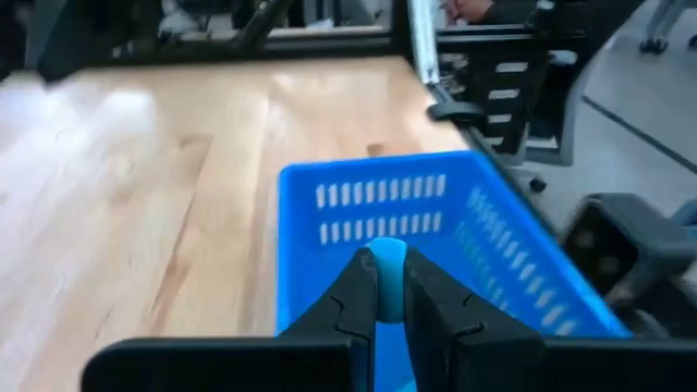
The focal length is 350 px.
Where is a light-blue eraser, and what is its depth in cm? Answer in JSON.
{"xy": [388, 248], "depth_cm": 10.3}
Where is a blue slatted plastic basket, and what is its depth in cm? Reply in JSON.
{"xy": [429, 199], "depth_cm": 20.7}
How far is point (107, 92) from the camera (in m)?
0.410
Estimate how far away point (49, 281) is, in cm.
19.9
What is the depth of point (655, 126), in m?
1.921
